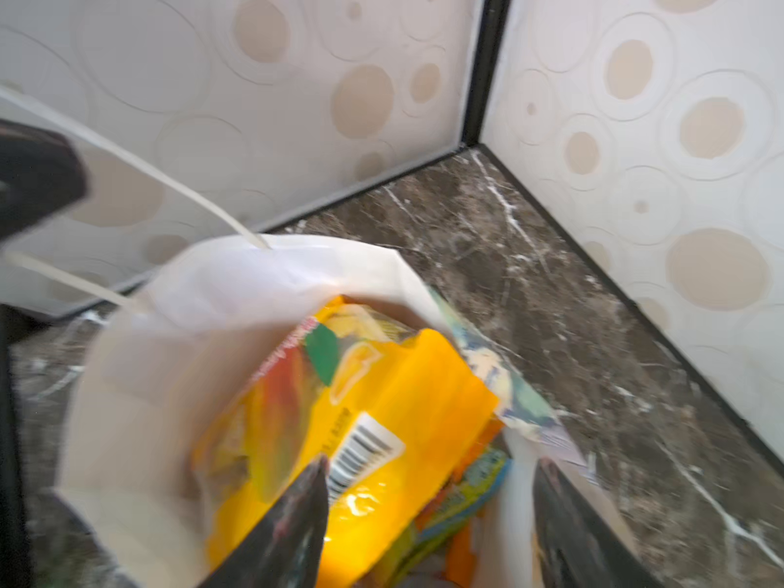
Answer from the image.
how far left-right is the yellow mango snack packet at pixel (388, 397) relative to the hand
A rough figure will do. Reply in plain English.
15 mm to the left.
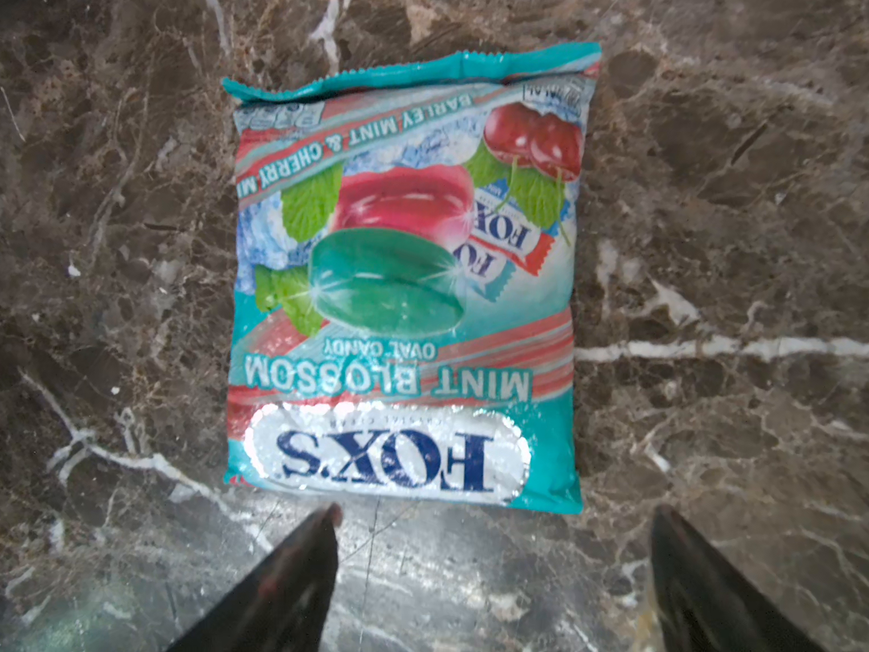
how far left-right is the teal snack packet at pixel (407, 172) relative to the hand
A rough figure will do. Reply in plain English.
25 mm to the left.
